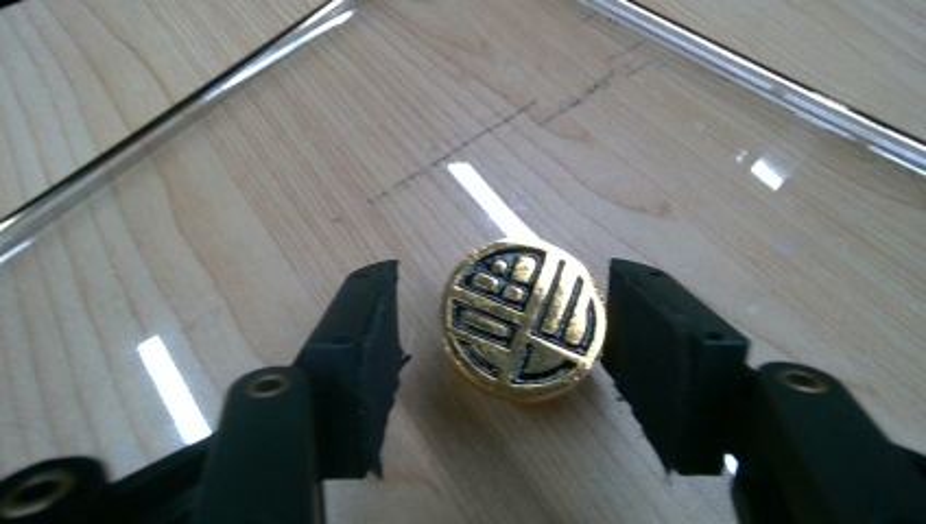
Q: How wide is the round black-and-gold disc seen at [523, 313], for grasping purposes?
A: About 0.030 metres
